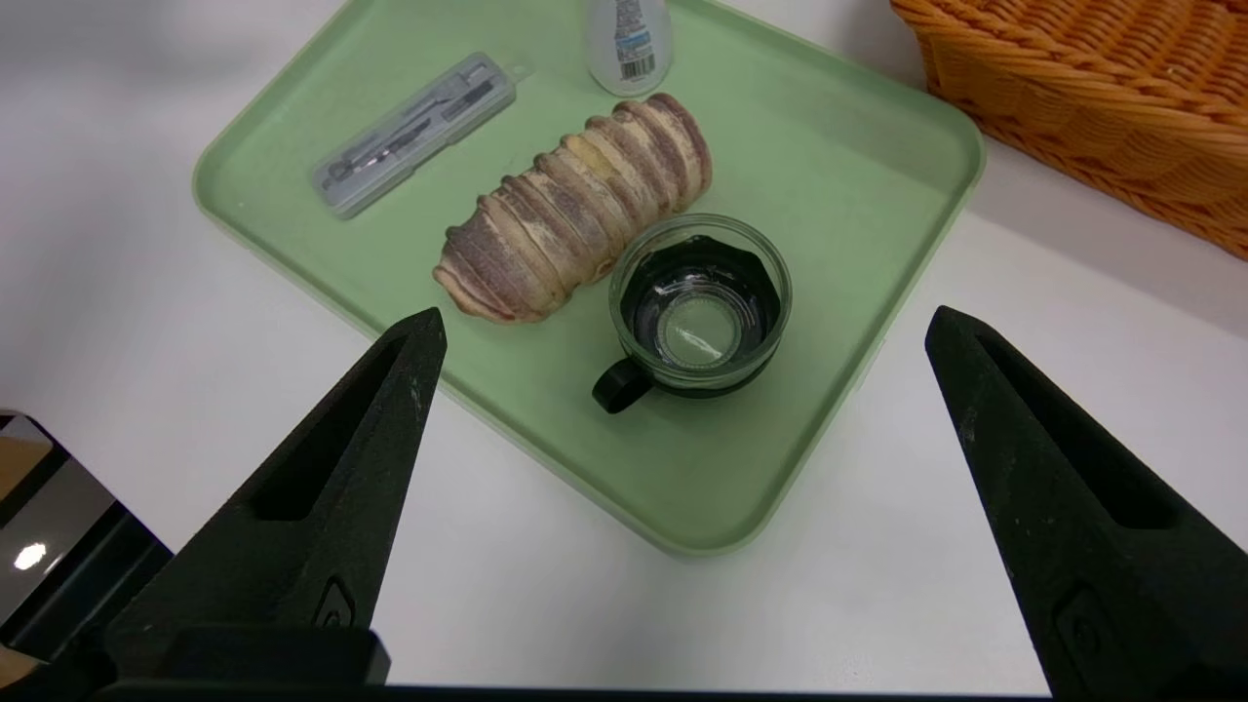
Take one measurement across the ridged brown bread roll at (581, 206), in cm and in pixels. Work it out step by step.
Actual span ≈ 14.4 cm
Endpoints: (452, 298), (697, 125)
Span in pixels = √((697 − 452)² + (298 − 125)²) = 300 px
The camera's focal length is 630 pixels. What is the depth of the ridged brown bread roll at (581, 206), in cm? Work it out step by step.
Distance from the camera = focal length × actual span ÷ span in pixels = 630 × 14.4 ÷ 300 = 30.2 cm
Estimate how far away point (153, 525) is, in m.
0.31
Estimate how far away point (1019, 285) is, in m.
0.30
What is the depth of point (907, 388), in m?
0.29
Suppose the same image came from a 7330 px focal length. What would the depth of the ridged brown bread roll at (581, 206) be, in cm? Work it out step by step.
Distance from the camera = focal length × actual span ÷ span in pixels = 7330 × 14.4 ÷ 300 = 351.8 cm
